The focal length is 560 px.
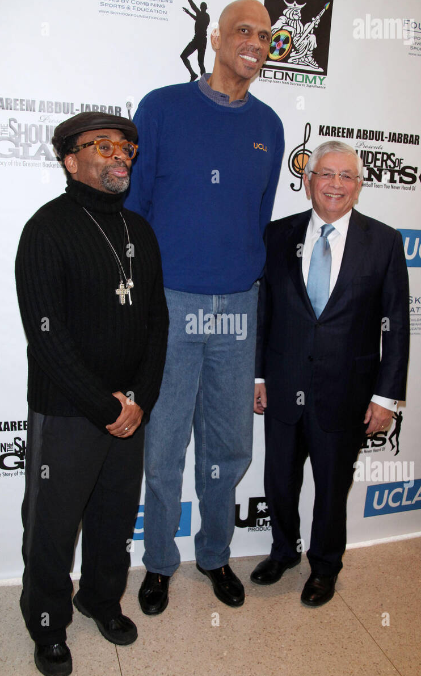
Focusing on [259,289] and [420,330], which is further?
[420,330]

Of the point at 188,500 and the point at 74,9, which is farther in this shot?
the point at 188,500

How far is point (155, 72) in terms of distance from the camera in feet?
7.63

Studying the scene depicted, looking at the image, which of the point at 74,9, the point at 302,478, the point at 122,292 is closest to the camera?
the point at 122,292

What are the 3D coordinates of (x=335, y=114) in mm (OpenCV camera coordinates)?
(570, -1014, 2582)

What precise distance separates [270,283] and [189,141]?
665 millimetres

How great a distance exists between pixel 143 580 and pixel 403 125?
2445mm

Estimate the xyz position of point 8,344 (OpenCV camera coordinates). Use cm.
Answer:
(-85, 3, 237)

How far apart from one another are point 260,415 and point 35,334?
4.36 ft

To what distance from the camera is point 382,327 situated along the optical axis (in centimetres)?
236

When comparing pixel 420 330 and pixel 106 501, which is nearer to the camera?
pixel 106 501

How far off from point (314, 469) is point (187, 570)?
826 millimetres

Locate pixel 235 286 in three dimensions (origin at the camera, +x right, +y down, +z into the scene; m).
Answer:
(0.10, -0.20, 2.19)

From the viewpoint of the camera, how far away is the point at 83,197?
72.5 inches

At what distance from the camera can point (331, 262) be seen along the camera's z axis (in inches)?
89.5

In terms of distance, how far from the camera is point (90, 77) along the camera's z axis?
2.26 metres

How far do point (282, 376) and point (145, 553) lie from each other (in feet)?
3.14

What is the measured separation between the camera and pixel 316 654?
2.16m

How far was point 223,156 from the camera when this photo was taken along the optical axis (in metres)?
2.12

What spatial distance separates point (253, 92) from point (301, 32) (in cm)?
34

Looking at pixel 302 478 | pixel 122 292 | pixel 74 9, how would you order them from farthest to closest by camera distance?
1. pixel 302 478
2. pixel 74 9
3. pixel 122 292

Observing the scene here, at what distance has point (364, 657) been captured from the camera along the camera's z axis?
2.17 meters

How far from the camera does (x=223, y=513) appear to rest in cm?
242
